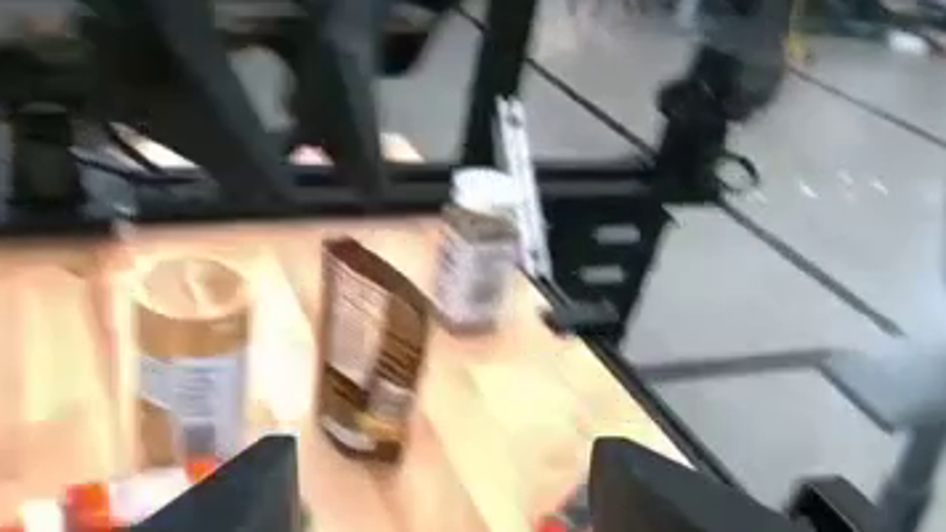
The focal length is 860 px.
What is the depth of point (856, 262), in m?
2.777
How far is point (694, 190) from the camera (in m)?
0.857
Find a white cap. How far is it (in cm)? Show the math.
Location: (484, 190)
Endpoints: (451, 185), (520, 195)
Span in pixels = √((520 - 451)² + (195 - 185)²) = 70 px
True span ≈ 4.6 cm
Distance from the camera = focal length · true span / span in pixels = 860 · 4.6 / 70 = 56.5 cm
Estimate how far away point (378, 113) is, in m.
0.275
